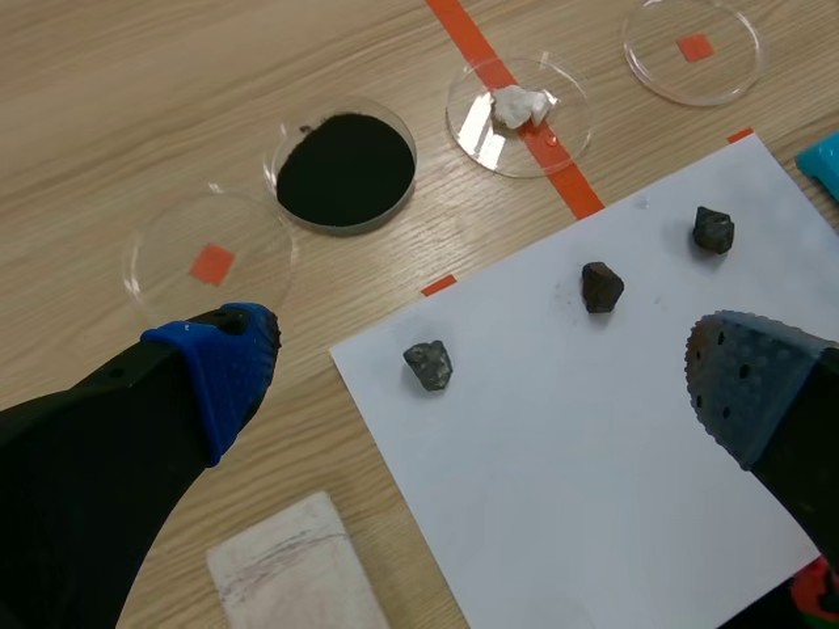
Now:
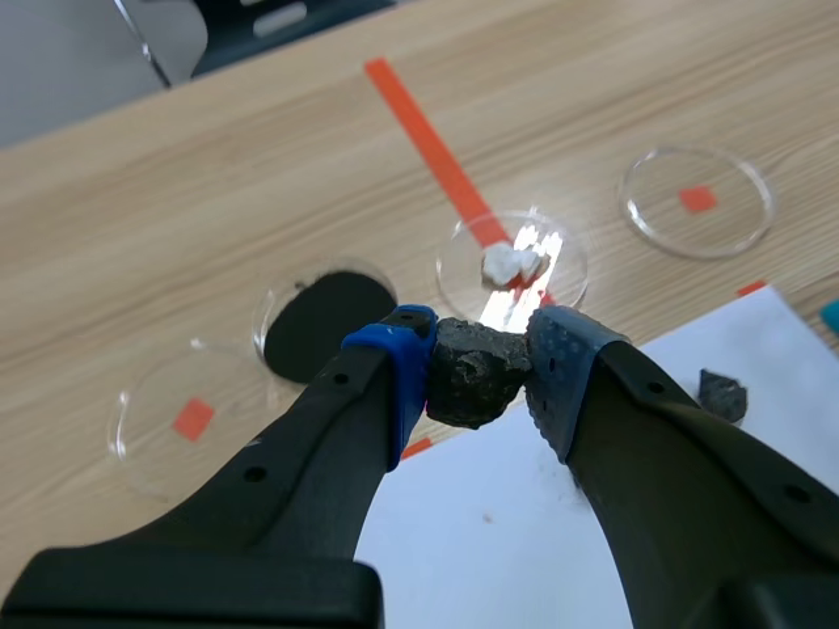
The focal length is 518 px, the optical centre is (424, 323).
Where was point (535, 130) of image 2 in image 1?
out of view
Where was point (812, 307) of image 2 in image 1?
[789, 153]
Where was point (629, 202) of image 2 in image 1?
[631, 49]
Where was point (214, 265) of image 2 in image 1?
[205, 106]
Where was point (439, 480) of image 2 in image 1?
[467, 311]
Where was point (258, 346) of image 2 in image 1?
[272, 190]
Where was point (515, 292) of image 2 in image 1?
[526, 137]
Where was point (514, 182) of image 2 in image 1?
[518, 24]
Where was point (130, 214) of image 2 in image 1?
[91, 46]
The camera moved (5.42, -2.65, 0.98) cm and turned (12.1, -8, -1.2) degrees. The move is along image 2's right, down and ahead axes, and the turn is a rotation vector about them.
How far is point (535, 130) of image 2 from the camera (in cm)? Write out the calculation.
Match in image 1: out of view, so can't triangulate
Estimated depth ≈ 37.5 cm
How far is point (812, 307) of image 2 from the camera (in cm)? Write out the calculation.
Match in image 1: (789, 153)
Lens distortion: small
Corrected for the turn = (789, 153) rotated by (-12.1, 8, 1.2) degrees = (891, 264)
Disparity in x = 891 - 812 = 79 px
Pixels from centre = 891 - 424 = 467 px
Depth = (focal length × move right - pixels from centre × move ahead) / disparity = (518 × 5.42 - 467 × 0.98) / 79 = (2807.56 - 457.66) / 79 = 2349.9 / 79 = 29.7 cm
